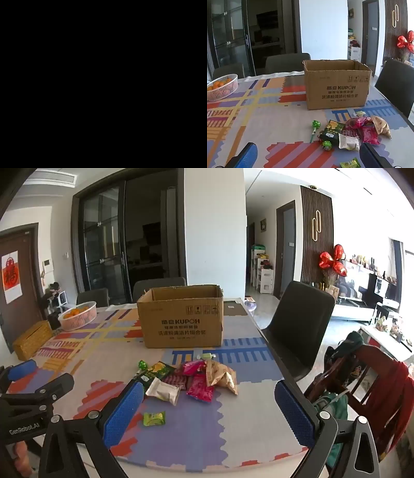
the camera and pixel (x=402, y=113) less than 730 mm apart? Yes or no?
yes
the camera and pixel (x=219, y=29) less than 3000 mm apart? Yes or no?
yes
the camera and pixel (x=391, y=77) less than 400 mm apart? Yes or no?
no
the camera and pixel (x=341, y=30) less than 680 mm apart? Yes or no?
no
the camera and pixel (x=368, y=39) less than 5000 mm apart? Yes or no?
yes
